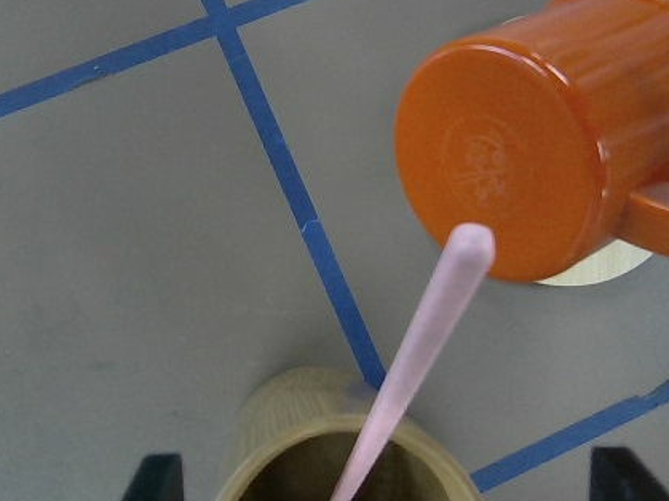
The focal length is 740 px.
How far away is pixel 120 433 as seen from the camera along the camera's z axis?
32.4cm

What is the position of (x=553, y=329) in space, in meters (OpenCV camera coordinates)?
(0.100, 0.036, 0.344)

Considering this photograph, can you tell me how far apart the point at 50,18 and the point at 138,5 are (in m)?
0.039

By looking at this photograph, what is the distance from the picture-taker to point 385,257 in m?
0.338

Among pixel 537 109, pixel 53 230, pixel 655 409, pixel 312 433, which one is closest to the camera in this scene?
pixel 537 109

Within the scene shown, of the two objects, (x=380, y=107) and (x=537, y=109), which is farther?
(x=380, y=107)

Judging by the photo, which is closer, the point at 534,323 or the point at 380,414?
the point at 380,414

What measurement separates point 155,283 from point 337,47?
0.136 metres

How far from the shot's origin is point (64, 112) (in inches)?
12.87

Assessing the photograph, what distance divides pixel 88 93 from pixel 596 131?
0.237m

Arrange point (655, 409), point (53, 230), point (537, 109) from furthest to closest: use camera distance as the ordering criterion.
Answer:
point (655, 409) → point (53, 230) → point (537, 109)

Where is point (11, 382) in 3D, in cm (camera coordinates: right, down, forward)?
(-13.8, 5.6, 32.0)

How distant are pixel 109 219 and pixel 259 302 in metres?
0.076

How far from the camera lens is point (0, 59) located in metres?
0.325

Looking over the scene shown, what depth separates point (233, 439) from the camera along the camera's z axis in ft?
1.018

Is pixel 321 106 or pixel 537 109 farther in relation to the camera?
pixel 321 106

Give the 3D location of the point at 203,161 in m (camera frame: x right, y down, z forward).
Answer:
(-0.059, -0.040, 0.332)

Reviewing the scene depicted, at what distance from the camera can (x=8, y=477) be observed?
1.045 ft

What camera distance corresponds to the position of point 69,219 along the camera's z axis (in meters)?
0.325

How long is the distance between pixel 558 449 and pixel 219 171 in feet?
0.647

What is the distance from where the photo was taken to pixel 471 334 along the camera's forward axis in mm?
340

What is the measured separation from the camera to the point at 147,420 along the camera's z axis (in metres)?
0.325

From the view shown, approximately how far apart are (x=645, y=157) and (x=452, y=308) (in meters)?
0.074
